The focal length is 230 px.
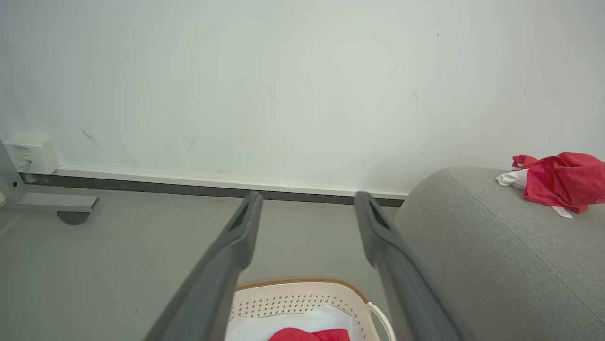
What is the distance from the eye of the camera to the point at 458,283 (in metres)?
0.466

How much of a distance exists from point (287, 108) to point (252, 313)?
0.516 m

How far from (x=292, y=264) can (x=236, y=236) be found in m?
0.607

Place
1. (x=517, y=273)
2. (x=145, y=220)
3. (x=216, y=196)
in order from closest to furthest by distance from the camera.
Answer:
(x=517, y=273) < (x=145, y=220) < (x=216, y=196)

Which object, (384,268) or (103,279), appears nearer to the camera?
(384,268)

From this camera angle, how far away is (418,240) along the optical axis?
0.589m

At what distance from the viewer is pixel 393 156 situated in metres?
0.817

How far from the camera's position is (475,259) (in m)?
0.442

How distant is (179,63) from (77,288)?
0.562 meters

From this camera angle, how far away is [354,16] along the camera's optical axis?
55.2 centimetres

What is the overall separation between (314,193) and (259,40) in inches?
19.98

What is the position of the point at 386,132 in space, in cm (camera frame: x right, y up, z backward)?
(27.9, 15.6, -75.6)

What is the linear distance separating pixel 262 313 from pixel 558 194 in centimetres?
65.4

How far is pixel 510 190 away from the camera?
0.491 meters

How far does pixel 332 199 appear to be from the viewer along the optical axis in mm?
888

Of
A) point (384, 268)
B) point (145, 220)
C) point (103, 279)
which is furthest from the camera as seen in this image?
point (145, 220)

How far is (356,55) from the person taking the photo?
604mm

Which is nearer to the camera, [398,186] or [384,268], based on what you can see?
[384,268]

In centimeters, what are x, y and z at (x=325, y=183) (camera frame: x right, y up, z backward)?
(8.5, -1.0, -84.2)

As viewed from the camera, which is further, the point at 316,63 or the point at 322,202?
the point at 322,202

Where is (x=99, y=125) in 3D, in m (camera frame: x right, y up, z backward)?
(-0.550, 0.148, -0.607)

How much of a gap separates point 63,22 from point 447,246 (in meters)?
0.982

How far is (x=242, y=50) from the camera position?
22.08 inches
